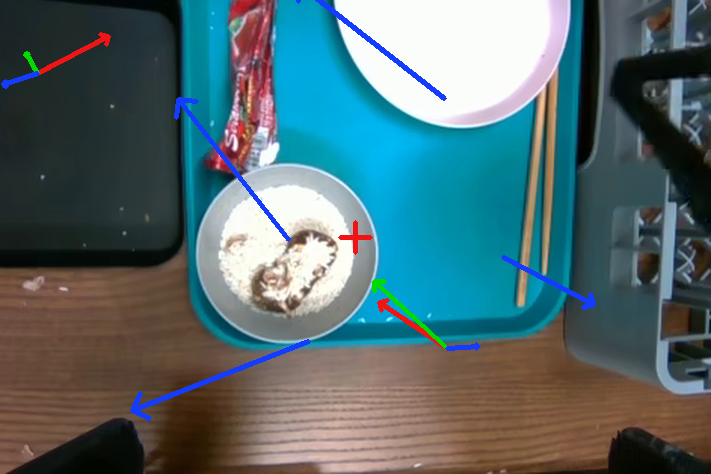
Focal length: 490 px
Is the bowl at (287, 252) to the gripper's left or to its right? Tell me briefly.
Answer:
Left.
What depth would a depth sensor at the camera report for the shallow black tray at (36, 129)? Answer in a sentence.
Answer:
It's about 0.33 m away.
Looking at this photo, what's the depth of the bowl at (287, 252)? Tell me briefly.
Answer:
About 0.35 m from the camera.
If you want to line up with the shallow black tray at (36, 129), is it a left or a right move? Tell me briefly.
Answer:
left
